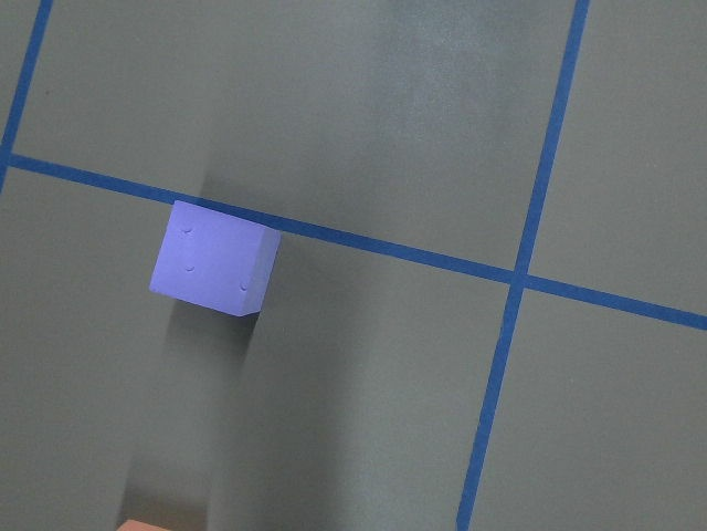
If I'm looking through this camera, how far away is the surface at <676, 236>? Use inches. ~14.8 inches
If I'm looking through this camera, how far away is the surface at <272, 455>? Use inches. ~14.8 inches
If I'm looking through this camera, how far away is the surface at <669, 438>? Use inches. ~14.6 inches
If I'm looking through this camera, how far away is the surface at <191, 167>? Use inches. ~15.2 inches
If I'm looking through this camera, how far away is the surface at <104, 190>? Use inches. ~15.3 inches
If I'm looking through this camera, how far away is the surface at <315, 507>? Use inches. ~14.7 inches
